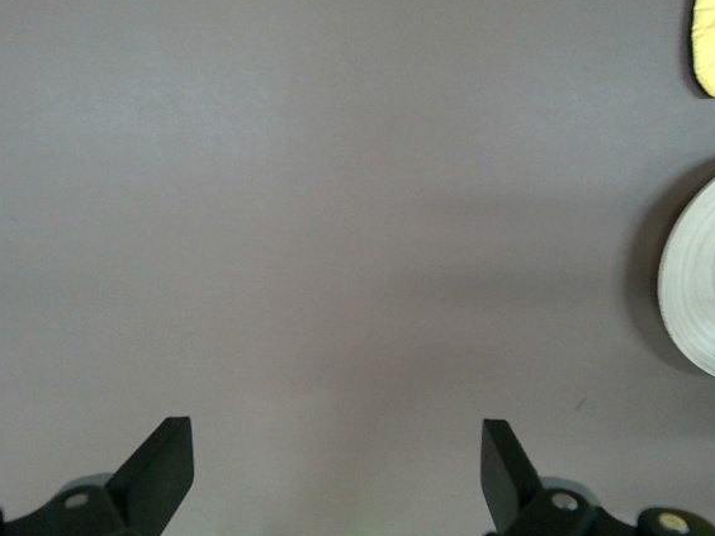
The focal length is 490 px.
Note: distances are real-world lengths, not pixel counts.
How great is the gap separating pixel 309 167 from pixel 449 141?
16.7cm

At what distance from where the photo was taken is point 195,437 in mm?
649

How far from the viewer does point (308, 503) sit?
0.68m

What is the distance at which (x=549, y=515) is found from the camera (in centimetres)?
10.0

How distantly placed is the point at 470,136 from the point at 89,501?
0.55 meters

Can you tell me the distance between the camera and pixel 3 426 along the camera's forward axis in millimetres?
637

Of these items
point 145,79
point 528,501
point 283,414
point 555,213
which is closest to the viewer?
point 528,501

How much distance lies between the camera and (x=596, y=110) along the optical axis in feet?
1.88

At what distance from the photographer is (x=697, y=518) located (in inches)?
3.78

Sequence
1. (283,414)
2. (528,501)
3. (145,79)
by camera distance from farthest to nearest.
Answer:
(283,414) > (145,79) > (528,501)

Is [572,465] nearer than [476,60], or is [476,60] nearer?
[476,60]

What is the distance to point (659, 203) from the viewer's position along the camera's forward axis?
601 millimetres

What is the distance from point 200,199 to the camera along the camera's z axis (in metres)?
0.58

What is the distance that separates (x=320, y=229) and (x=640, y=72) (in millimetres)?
421

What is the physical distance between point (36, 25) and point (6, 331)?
1.174 ft

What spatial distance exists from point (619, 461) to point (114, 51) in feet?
2.72

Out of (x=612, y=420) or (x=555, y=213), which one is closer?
(x=555, y=213)

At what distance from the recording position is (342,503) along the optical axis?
0.68 m

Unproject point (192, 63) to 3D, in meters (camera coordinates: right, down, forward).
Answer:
(-0.184, -0.227, 0.545)

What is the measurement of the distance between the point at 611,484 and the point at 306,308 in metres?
0.50

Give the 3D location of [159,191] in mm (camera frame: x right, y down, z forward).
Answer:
(-231, -89, 576)

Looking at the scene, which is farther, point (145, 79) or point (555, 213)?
point (555, 213)

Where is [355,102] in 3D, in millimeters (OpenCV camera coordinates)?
(-2, -190, 560)
